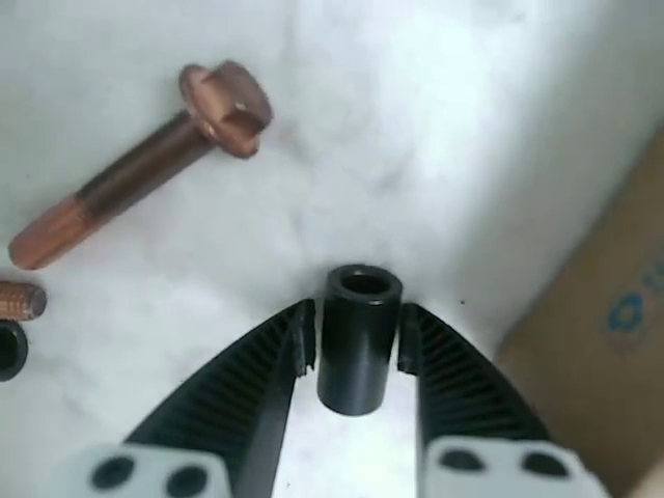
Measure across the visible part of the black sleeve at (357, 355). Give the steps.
Actual size ≈ 4.6 cm
Edge pixels: (354, 415), (364, 265)
Size in pixels = √((364 − 354)² + (415 − 265)²) = 150 px
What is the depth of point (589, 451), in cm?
10.4
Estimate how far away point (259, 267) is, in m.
0.156
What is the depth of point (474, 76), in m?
0.127
